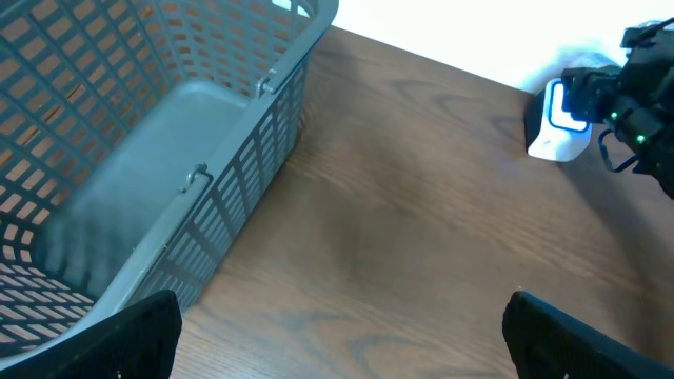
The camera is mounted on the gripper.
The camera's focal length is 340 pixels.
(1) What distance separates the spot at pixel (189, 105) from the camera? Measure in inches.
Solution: 22.7
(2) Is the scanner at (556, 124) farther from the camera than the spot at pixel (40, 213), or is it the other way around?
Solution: scanner at (556, 124)
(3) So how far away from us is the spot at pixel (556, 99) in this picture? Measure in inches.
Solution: 23.0
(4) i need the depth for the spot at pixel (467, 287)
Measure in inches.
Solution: 20.1
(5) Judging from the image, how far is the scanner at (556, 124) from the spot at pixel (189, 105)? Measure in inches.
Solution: 24.6
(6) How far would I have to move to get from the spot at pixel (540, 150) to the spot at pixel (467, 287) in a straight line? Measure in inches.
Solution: 11.5
